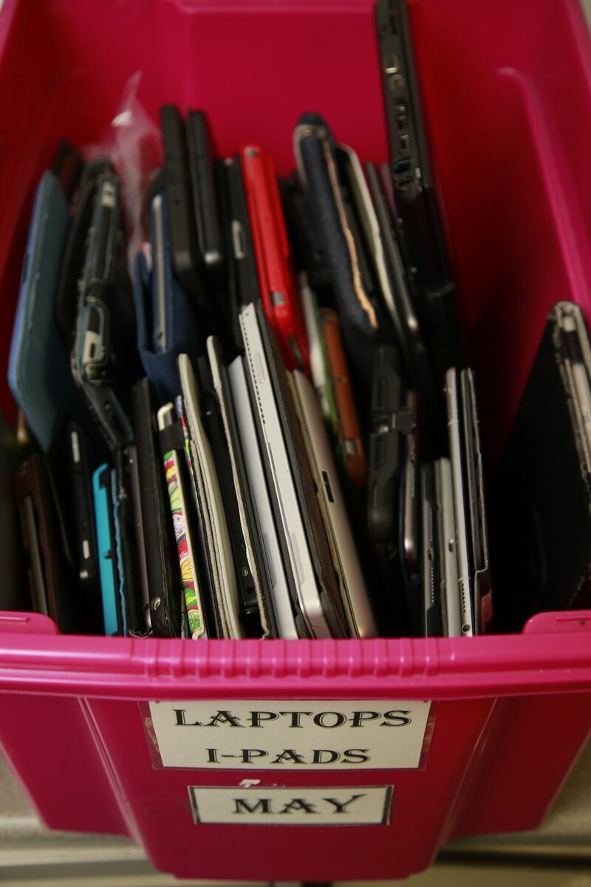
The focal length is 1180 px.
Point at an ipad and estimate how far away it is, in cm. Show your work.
Position in the image: (283, 475)
Edges: (245, 307), (317, 635)
Apparent size = sqrt((317 - 245)**2 + (635 - 307)**2) = 336 px
Physical size ~ 19.6 cm
Distance = focal length * physical size / apparent size = 1180 * 19.6 / 336 = 68.8 cm
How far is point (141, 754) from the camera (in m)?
0.66
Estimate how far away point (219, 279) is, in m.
0.83
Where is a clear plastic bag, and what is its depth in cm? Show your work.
Position in the image: (132, 156)
Edges: (130, 270), (132, 75)
Apparent size = sqrt((132 - 130)**2 + (270 - 75)**2) = 195 px
Physical size ~ 15.7 cm
Distance = focal length * physical size / apparent size = 1180 * 15.7 / 195 = 95.0 cm
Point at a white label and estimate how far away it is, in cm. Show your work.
Position in the image: (291, 733)
Edges: (155, 733), (423, 733)
Apparent size = 423 - 155 = 268 px
Physical size ~ 14.5 cm
Distance = focal length * physical size / apparent size = 1180 * 14.5 / 268 = 63.8 cm
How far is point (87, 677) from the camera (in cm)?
60.0
